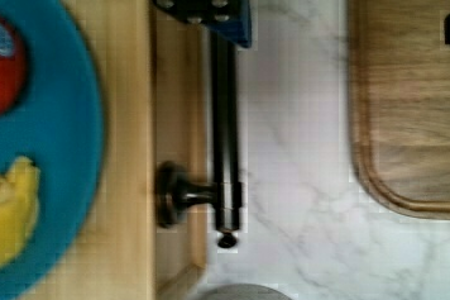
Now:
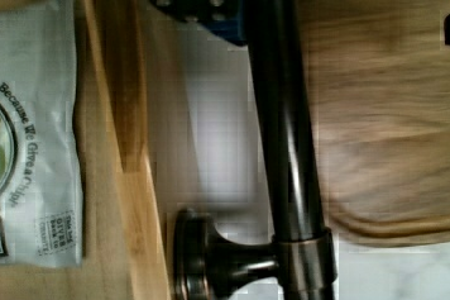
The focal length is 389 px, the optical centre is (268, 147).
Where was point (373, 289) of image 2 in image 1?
[406, 251]
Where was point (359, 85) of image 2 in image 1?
[404, 110]
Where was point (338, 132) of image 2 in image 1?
[387, 138]
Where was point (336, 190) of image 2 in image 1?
[384, 174]
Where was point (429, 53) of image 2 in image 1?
out of view
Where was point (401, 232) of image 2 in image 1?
[427, 210]
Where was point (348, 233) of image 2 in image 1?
[389, 204]
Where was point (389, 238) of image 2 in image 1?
[418, 213]
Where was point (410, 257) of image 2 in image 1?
[434, 232]
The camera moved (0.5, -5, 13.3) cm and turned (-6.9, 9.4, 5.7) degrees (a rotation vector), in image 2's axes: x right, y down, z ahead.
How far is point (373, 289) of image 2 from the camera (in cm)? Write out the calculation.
Match in image 1: (406, 251)
Lens distortion: small
Corrected for the turn = (406, 251) rotated by (6.9, -9.4, -5.7) degrees = (342, 189)
Disparity in y = 189 − 289 = -100 px
Pixels from centre = 189 − 147 = 42 px
Depth = (focal length × move down − pixels from centre × move ahead) / disparity = (389 × (-5) − 42 × 13.3) / (-100) = (-1945 − 558.6) / (-100) = -2503.6 / (-100) = 25.0 cm
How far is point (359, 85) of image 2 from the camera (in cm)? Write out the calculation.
Match in image 1: (404, 110)
Lens distortion: small
Corrected for the turn = (404, 110) rotated by (6.9, -9.4, -5.7) degrees = (331, 54)
Disparity in y = 54 − 85 = -31 px
Pixels from centre = 54 − 147 = -93 px
Depth = (focal length × move down − pixels from centre × move ahead) / disparity = (389 × (-5) − (-93) × 13.3) / (-31) = (-1945 − (-1236.9)) / (-31) = -708.1 / (-31) = 22.8 cm
